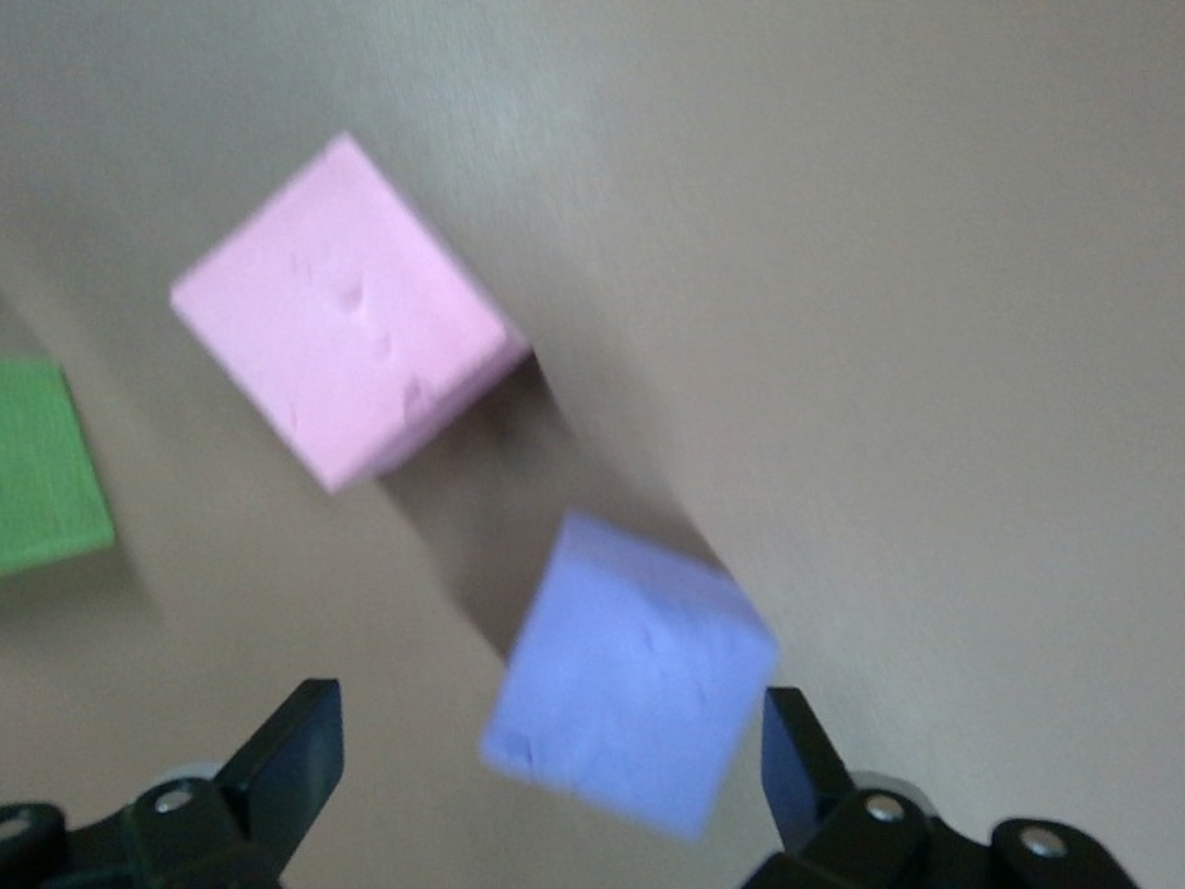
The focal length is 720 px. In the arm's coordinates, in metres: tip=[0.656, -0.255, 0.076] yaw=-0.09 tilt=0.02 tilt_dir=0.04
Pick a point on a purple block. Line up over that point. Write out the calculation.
Purple block: at (643, 658)
Where the gripper would land: (557, 684)
Gap right in the picture ≈ 0.022 m
Gap up in the picture ≈ 0.007 m
Picture right, in the arm's axes = (cos(yaw), sin(yaw)) = (cos(-0.09), sin(-0.09)) = (0.996, -0.090)
Picture up, in the arm's axes = (-sin(yaw), cos(yaw)) = (0.090, 0.996)
Move = gap right * picture right + gap up * picture up = 0.022 * (0.996, -0.090) + 0.007 * (0.090, 0.996) = (0.023, 0.005) m
Target = tip + move = (0.656, -0.255) + (0.023, 0.005) = (0.679, -0.250) m
Distance to move = sqrt(0.023^2 + 0.005^2) = 0.024 m
Lined up already (within 0.02 m)? 0.024 >= 0.02, so no
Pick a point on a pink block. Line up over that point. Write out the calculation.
Pink block: at (330, 306)
Where the gripper would land: (557, 684)
Gap right in the picture ≈ -0.053 m
Gap up in the picture ≈ 0.098 m
Picture right, in the arm's axes = (cos(yaw), sin(yaw)) = (cos(-0.09), sin(-0.09)) = (0.996, -0.090)
Picture up, in the arm's axes = (-sin(yaw), cos(yaw)) = (0.090, 0.996)
Move = gap right * picture right + gap up * picture up = -0.053 * (0.996, -0.090) + 0.098 * (0.090, 0.996) = (-0.044, 0.102) m
Target = tip + move = (0.656, -0.255) + (-0.044, 0.102) = (0.612, -0.153) m
Distance to move = sqrt((-0.044)^2 + 0.102^2) = 0.111 m
Lined up already (within 0.02 m)? 0.111 >= 0.02, so no
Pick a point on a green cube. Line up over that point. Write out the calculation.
Green cube: at (56, 517)
Where the gripper would land: (557, 684)
Gap right in the picture ≈ -0.151 m
Gap up in the picture ≈ 0.042 m
Picture right, in the arm's axes = (cos(yaw), sin(yaw)) = (cos(-0.09), sin(-0.09)) = (0.996, -0.090)
Picture up, in the arm's axes = (-sin(yaw), cos(yaw)) = (0.090, 0.996)
Move = gap right * picture right + gap up * picture up = -0.151 * (0.996, -0.090) + 0.042 * (0.090, 0.996) = (-0.147, 0.055) m
Target = tip + move = (0.656, -0.255) + (-0.147, 0.055) = (0.509, -0.200) m
Distance to move = sqrt((-0.147)^2 + 0.055^2) = 0.157 m
Lined up already (within 0.02 m)? 0.157 >= 0.02, so no
